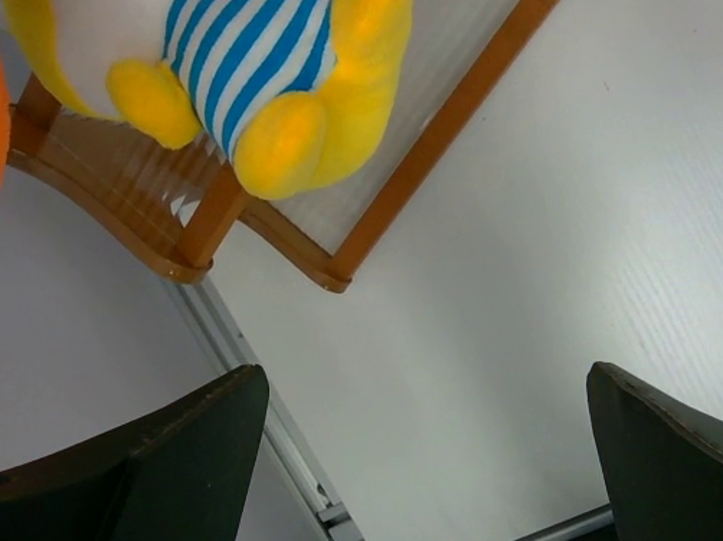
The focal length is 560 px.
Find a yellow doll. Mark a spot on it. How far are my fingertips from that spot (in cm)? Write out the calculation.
Where the fingertips would meet: at (424, 378), depth ≈ 14.9 cm
Yellow doll: at (277, 53), depth ≈ 20.6 cm
Ahead = object depth - fingertip depth = 20.6 - 14.9 = 5.7 cm
Right of the fingertips ≈ -5.4 cm
Down from the fingertips ≈ -11.2 cm
Total distance = √(ahead² + right² + down²) = √(5.7² + (-5.4)² + (-11.2)²) = 13.7 cm
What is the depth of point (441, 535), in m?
0.48
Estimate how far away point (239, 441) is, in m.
0.13
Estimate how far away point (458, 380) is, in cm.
44.8
